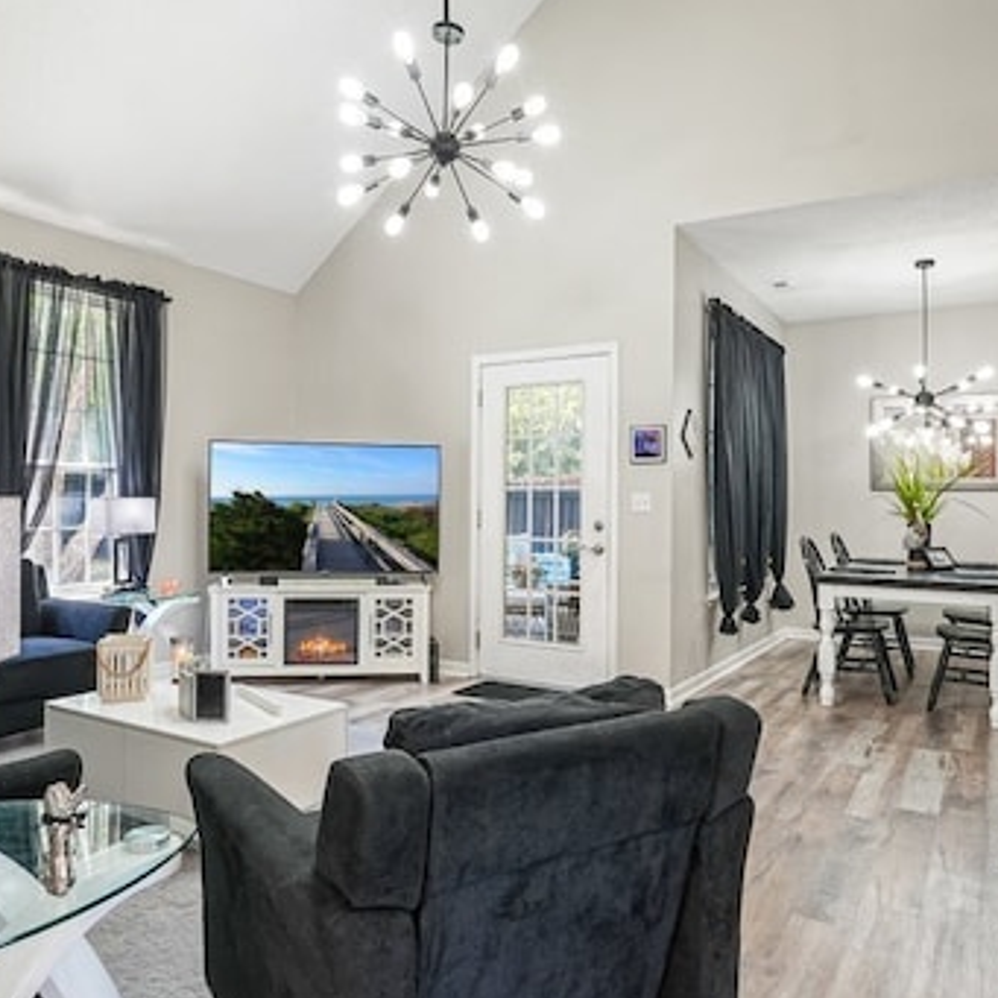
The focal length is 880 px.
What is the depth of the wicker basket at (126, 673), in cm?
330.7
